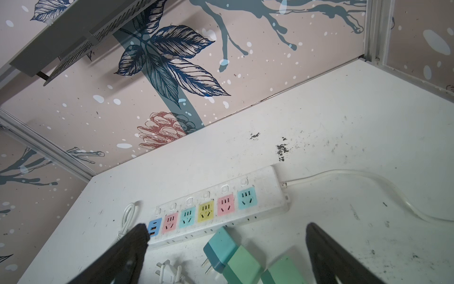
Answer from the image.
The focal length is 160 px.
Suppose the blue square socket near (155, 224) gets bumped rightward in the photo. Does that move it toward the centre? yes
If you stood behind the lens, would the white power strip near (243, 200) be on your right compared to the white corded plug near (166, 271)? yes
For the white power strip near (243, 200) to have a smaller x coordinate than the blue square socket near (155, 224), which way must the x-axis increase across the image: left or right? left
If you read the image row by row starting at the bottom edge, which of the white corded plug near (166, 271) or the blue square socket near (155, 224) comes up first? the white corded plug
